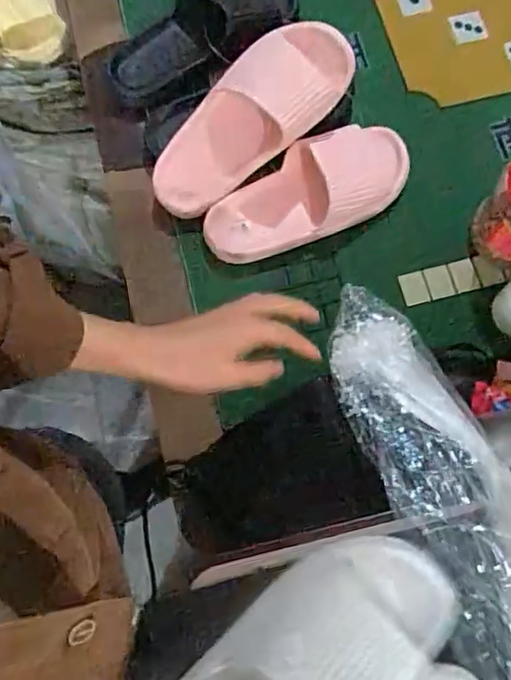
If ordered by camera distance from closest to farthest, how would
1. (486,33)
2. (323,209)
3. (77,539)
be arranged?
(77,539) < (323,209) < (486,33)

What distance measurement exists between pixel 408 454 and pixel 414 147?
44.0 cm

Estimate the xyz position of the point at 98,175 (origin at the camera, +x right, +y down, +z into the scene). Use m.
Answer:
(-0.279, -0.295, 1.110)

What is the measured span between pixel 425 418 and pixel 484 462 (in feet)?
0.206

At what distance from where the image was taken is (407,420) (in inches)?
21.53

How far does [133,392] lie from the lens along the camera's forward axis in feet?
4.642

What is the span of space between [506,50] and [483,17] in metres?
0.060

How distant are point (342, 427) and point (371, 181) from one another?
29.5cm

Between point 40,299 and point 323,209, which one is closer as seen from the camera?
point 40,299

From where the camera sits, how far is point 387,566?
0.455 m

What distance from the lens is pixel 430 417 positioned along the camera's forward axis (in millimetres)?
539

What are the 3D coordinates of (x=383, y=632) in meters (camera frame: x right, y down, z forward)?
(0.094, 0.213, 0.430)

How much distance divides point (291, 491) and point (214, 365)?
0.225 meters

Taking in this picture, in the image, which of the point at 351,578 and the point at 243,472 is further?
the point at 243,472

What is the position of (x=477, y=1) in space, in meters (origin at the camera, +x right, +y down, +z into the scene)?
(0.308, -0.467, 0.827)

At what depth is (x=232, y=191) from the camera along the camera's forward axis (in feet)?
2.370

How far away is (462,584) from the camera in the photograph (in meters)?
0.491

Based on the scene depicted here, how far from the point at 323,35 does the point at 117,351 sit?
0.448 metres

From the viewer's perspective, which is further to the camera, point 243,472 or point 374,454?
point 243,472

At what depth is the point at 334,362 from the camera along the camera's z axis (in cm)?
58.7

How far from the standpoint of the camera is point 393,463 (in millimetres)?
549

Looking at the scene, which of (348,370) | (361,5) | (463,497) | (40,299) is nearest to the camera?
(40,299)

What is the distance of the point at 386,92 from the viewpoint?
805 mm
